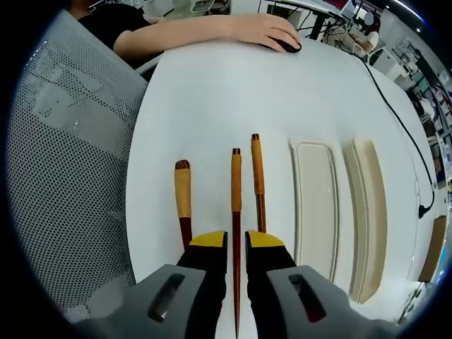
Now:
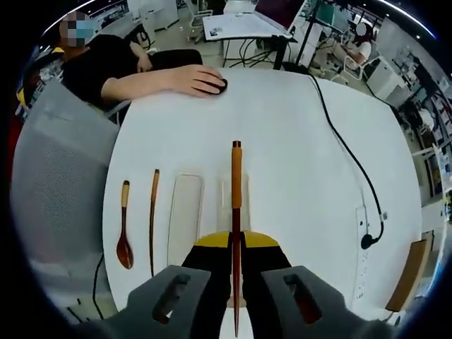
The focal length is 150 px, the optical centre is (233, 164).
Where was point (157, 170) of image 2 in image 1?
[258, 134]
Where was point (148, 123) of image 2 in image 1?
[209, 70]
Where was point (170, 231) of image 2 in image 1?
[303, 236]
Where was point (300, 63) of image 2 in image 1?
hidden
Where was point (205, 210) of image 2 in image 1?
[343, 190]
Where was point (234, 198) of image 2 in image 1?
moved
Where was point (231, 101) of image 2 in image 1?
[312, 63]
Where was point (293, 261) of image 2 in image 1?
[394, 232]
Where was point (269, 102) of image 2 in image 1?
[343, 73]
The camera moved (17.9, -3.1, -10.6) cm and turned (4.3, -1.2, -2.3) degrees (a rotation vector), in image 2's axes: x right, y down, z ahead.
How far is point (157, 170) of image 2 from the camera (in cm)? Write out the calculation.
Match in image 1: (258, 134)
Lens distortion: too large to triangulate
Estimated depth ≈ 26.3 cm
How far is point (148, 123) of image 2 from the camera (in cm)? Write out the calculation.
Match in image 1: (209, 70)
Lens distortion: too large to triangulate
Estimated depth ≈ 31.2 cm
